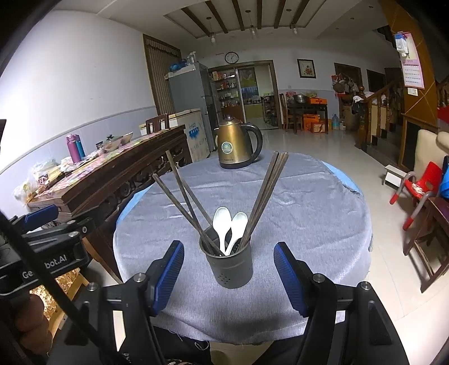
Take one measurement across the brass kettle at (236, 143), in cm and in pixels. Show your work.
True size ≈ 19.7 cm
Opposite edges: (217, 143), (262, 143)
Apparent size = 262 − 217 = 45 px
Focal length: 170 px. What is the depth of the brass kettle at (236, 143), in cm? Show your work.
Depth = focal length × true size ÷ apparent size = 170 × 19.7 ÷ 45 = 74.4 cm
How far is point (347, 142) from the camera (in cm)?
275.9
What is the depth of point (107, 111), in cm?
138.6
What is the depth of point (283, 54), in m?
3.221
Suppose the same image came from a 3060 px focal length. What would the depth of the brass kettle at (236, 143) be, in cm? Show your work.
Depth = focal length × true size ÷ apparent size = 3060 × 19.7 ÷ 45 = 1339.6 cm
